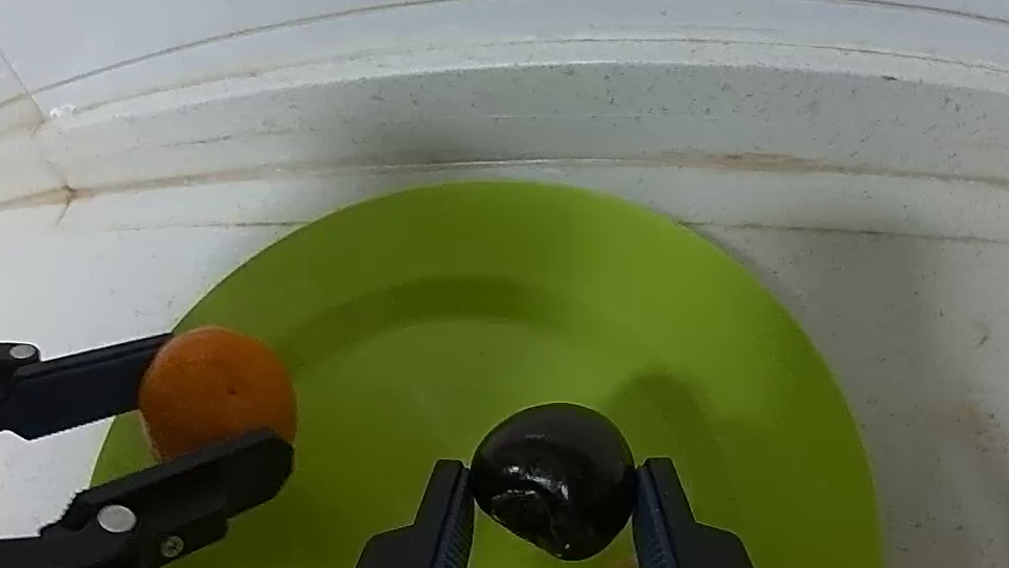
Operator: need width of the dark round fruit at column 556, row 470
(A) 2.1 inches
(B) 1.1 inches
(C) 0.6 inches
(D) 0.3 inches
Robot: B
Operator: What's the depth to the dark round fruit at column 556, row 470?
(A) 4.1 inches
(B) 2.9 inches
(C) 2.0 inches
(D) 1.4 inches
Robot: A
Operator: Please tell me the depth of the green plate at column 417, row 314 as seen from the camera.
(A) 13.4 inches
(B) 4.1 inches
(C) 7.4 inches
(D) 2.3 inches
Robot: C
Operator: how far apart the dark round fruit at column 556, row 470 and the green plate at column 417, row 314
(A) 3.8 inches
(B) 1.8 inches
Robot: A
